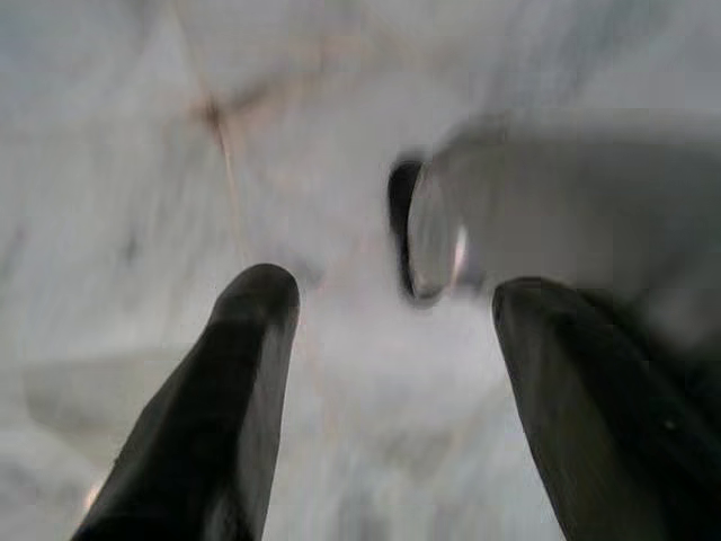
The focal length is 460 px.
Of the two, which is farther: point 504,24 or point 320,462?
point 320,462

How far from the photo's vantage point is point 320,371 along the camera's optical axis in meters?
0.648

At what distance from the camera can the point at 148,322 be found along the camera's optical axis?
650mm

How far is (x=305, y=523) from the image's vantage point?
2.270ft

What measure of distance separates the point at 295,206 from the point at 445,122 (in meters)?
0.223

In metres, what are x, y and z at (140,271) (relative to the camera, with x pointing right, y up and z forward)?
(-0.312, -0.001, 0.636)

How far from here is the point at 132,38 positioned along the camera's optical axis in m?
0.580

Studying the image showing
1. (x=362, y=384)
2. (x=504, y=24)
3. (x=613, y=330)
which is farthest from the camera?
(x=362, y=384)

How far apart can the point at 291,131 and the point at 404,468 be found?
50.2 centimetres

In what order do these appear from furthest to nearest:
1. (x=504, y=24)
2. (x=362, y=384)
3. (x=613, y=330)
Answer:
(x=362, y=384) → (x=504, y=24) → (x=613, y=330)

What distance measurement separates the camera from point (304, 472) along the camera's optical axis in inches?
26.64

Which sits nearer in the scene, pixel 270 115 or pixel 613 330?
pixel 613 330

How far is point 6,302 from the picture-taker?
0.652 m

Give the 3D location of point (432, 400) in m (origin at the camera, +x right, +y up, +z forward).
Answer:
(0.096, -0.186, 0.653)

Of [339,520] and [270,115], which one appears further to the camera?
[339,520]

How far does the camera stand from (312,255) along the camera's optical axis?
0.621 m

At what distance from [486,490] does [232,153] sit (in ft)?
1.974

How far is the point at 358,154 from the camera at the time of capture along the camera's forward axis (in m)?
0.596

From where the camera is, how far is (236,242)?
62.3cm

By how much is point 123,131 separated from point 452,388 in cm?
56.6

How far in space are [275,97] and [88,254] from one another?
0.339 m

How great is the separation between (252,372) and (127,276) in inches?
25.79

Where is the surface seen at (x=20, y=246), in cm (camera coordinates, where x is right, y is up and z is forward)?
(-48.0, 3.3, 63.7)
